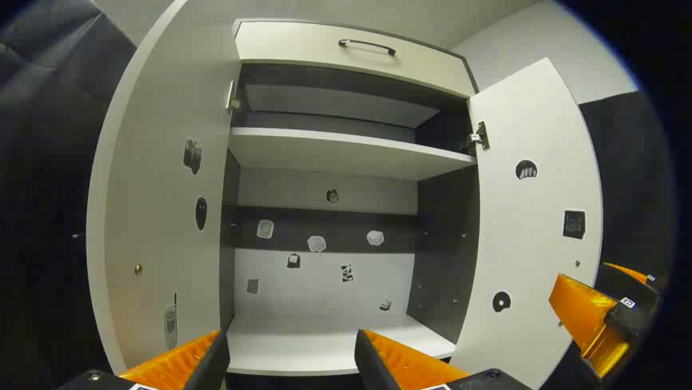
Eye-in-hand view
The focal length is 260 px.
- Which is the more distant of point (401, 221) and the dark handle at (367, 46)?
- point (401, 221)
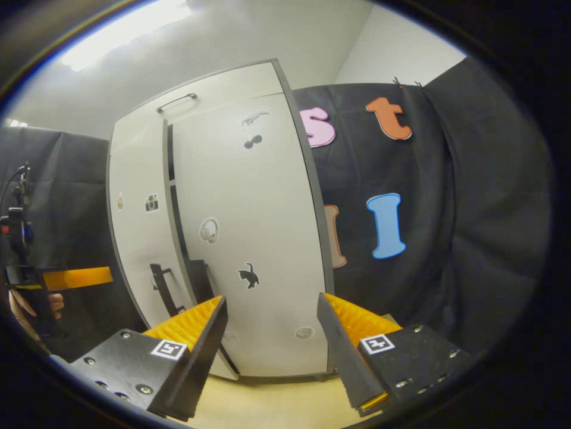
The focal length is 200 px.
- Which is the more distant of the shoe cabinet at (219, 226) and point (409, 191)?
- point (409, 191)
